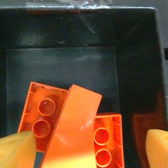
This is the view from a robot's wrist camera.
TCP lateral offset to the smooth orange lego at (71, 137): left: 10 millimeters
